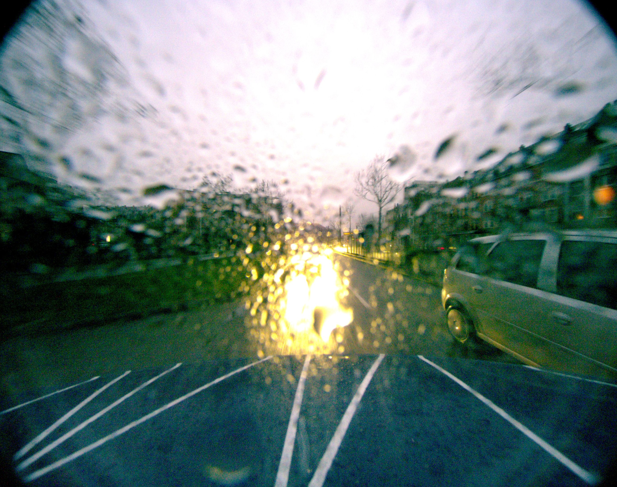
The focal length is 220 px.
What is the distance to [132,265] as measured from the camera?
13.2 meters

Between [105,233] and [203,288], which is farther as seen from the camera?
[105,233]

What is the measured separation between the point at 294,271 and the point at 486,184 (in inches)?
2106

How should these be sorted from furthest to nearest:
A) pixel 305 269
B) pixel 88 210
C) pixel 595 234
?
pixel 595 234, pixel 88 210, pixel 305 269

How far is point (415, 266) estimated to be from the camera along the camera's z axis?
10433 millimetres

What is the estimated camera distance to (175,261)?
16.2 meters

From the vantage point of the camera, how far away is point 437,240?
29.7 metres

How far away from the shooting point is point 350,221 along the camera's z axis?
106 feet

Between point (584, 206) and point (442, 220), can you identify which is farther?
point (442, 220)

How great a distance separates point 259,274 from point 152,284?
4.34 metres

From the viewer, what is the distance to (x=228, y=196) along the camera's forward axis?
14590 mm

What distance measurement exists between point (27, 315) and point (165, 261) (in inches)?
505

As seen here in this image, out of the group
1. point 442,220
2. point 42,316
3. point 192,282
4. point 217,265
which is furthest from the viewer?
point 442,220

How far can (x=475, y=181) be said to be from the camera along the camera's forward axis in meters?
49.4

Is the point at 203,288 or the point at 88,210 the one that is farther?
the point at 88,210

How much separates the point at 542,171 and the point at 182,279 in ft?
171

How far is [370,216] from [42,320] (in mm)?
56098

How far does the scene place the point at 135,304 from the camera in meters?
5.09

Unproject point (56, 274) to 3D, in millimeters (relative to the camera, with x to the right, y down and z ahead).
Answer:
(-10741, 1217, 9179)

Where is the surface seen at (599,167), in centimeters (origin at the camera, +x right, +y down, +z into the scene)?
(3763, -1016, 2814)

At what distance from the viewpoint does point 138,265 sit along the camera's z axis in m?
13.0

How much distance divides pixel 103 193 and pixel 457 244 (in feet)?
120

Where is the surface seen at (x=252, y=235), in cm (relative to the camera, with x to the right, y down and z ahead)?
(-1733, -318, 6598)
